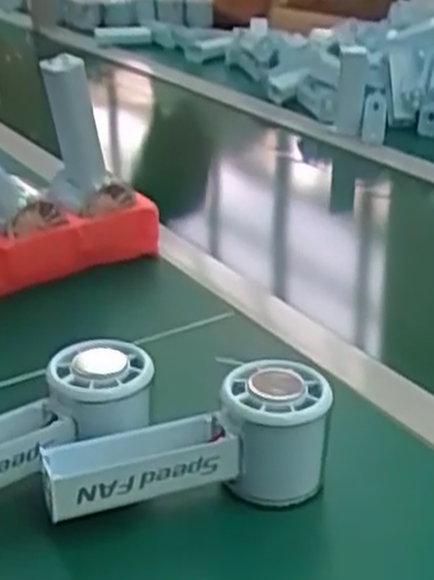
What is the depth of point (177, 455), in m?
0.430
